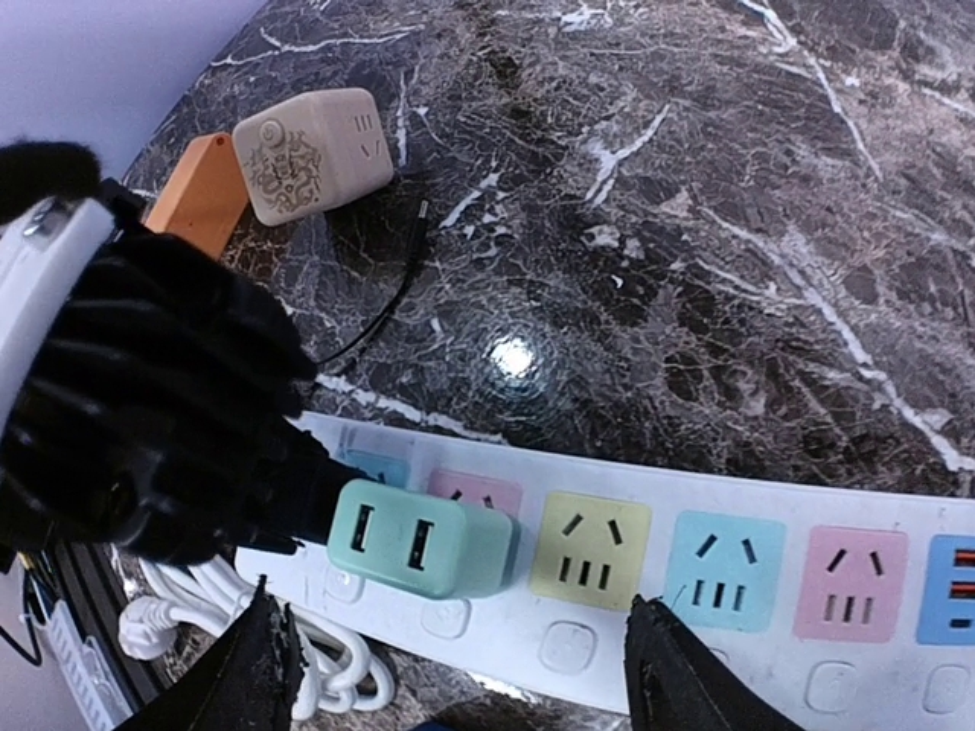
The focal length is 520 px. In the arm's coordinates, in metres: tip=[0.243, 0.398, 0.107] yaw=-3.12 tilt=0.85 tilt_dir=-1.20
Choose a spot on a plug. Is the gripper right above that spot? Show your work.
Plug: pixel (428, 547)
Spot straight below the gripper: (550, 598)
Offset right in the image ≈ -0.020 m
Offset up in the image ≈ 0.016 m
Image right, in the arm's axes = (cos(yaw), sin(yaw)) = (cos(-3.12), sin(-3.12)) = (-1.000, -0.022)
Image up, in the arm's axes = (-sin(yaw), cos(yaw)) = (0.022, -1.000)
Move = offset right * image right + offset up * image up = -0.020 * (-1.000, -0.022) + 0.016 * (0.022, -1.000) = (0.020, -0.016) m
New position = tip + move = (0.243, 0.398) + (0.020, -0.016) = (0.263, 0.382) m
Distance to move = sqrt(0.020^2 + (-0.016)^2) = 0.026 m
Lined up (within 0.02 m)? 0.026 >= 0.02, so no
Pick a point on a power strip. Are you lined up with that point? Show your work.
Power strip: pixel (831, 594)
Spot straight below the gripper: (550, 598)
Offset right in the image ≈ 0.086 m
Offset up in the image ≈ -0.006 m
Image right, in the arm's axes = (cos(yaw), sin(yaw)) = (cos(-3.12), sin(-3.12)) = (-1.000, -0.022)
Image up, in the arm's axes = (-sin(yaw), cos(yaw)) = (0.022, -1.000)
Move = offset right * image right + offset up * image up = 0.086 * (-1.000, -0.022) + (-0.006) * (0.022, -1.000) = (-0.086, 0.004) m
New position = tip + move = (0.243, 0.398) + (-0.086, 0.004) = (0.157, 0.402) m
Distance to move = sqrt((-0.086)^2 + 0.004^2) = 0.086 m
Lined up (within 0.02 m)? 0.086 >= 0.02, so no
